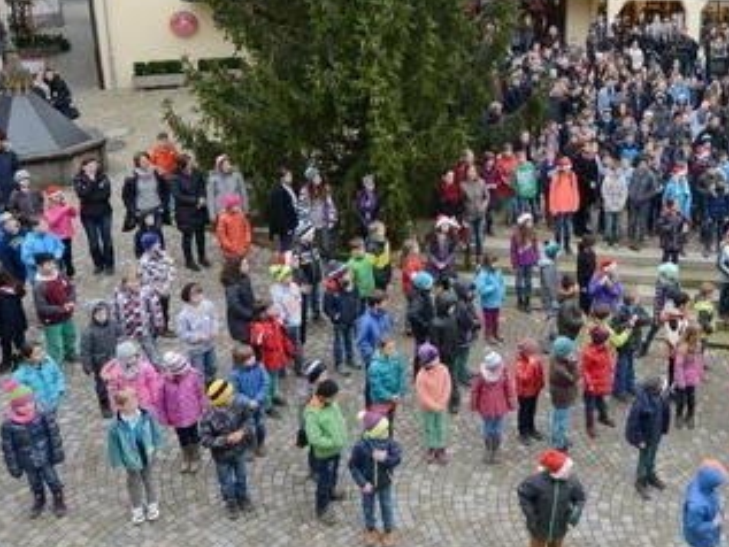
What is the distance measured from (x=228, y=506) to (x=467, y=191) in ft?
19.5

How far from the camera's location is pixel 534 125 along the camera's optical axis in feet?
49.7

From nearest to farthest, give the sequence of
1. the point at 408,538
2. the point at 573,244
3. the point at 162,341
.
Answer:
the point at 408,538 < the point at 162,341 < the point at 573,244

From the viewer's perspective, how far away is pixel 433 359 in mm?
9255

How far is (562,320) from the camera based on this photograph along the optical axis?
974cm

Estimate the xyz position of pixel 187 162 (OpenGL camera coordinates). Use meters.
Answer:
(-2.52, 1.71, -13.83)

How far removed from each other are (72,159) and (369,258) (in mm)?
9154

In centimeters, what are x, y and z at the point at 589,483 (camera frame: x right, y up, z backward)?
(236, -218, -928)

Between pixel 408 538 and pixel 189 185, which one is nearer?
pixel 408 538

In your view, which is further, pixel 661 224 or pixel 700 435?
pixel 661 224

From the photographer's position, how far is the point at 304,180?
1345 cm

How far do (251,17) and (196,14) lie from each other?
16098mm

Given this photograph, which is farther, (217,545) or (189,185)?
(189,185)

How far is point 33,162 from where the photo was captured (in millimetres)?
17893

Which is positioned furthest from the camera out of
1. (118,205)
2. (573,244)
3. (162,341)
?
(118,205)

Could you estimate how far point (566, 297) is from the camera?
979 centimetres

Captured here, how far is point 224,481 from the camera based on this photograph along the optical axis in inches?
353

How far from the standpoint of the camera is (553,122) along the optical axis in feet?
52.8

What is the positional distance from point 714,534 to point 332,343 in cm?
606

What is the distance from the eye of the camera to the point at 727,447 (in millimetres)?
9881

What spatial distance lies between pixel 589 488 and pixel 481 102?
22.8 ft

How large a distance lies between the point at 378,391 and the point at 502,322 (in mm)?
3593

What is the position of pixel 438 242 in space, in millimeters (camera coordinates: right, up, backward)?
(983, 413, -11617)
